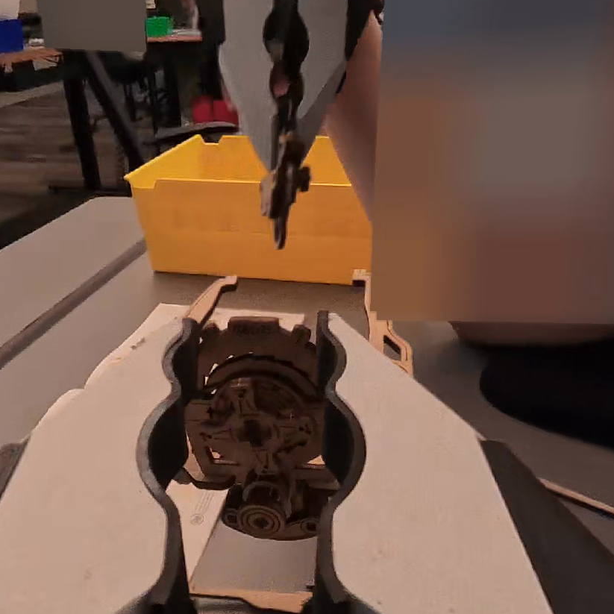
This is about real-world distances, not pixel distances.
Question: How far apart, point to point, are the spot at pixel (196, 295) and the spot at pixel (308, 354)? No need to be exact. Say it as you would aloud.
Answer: Forty-six centimetres.

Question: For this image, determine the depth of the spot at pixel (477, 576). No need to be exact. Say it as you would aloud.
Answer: Seven centimetres.

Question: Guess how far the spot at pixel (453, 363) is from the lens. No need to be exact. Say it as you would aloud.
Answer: Forty-eight centimetres.

